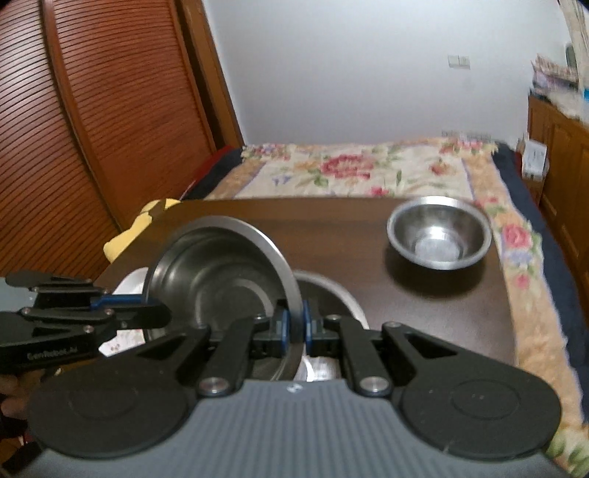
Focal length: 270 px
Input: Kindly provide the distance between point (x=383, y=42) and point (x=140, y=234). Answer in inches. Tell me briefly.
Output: The vector from point (x=383, y=42) to point (x=140, y=234) has a length of 78.4 in.
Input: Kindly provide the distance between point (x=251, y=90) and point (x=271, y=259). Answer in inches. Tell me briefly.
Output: The vector from point (x=251, y=90) to point (x=271, y=259) has a length of 96.6 in.
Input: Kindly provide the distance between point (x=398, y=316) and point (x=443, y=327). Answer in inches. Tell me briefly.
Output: The vector from point (x=398, y=316) to point (x=443, y=327) has a length of 2.0 in.
